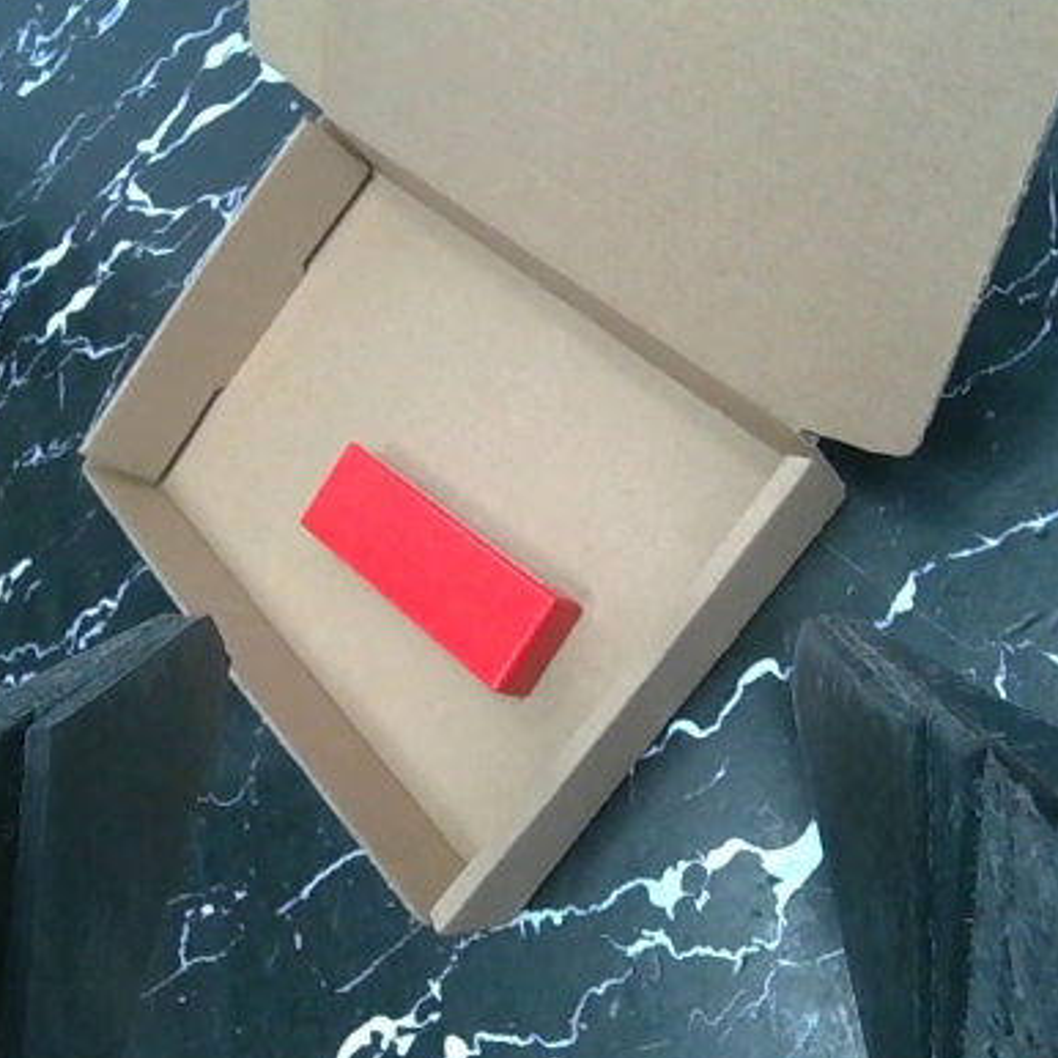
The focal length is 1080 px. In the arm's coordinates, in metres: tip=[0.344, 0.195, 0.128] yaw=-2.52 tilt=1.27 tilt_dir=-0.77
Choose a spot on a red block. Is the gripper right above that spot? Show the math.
Red block: pixel (475, 601)
Where the gripper would land: (765, 736)
Error right in the picture ≈ -0.067 m
Error up in the picture ≈ 0.037 m
Picture right, in the arm's axes = (cos(yaw), sin(yaw)) = (cos(-2.52), sin(-2.52)) = (-0.813, -0.582)
Picture up, in the arm's axes = (-sin(yaw), cos(yaw)) = (0.582, -0.813)
Move = error right * picture right + error up * picture up = -0.067 * (-0.813, -0.582) + 0.037 * (0.582, -0.813) = (0.076, 0.009) m
New position = tip + move = (0.344, 0.195) + (0.076, 0.009) = (0.420, 0.204) m
Length of the move = sqrt(0.076^2 + 0.009^2) = 0.077 m
Lined up (within 0.02 m)? 0.077 >= 0.02, so no
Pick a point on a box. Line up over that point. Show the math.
Box: pixel (645, 204)
Where the gripper would land: (765, 736)
Error right in the picture ≈ -0.001 m
Error up in the picture ≈ 0.108 m
Picture right, in the arm's axes = (cos(yaw), sin(yaw)) = (cos(-2.52), sin(-2.52)) = (-0.813, -0.582)
Picture up, in the arm's axes = (-sin(yaw), cos(yaw)) = (0.582, -0.813)
Move = error right * picture right + error up * picture up = -0.001 * (-0.813, -0.582) + 0.108 * (0.582, -0.813) = (0.064, -0.087) m
New position = tip + move = (0.344, 0.195) + (0.064, -0.087) = (0.408, 0.108) m
Length of the move = sqrt(0.064^2 + (-0.087)^2) = 0.108 m
Lined up before the move (within 0.02 m)? 0.108 >= 0.02, so no
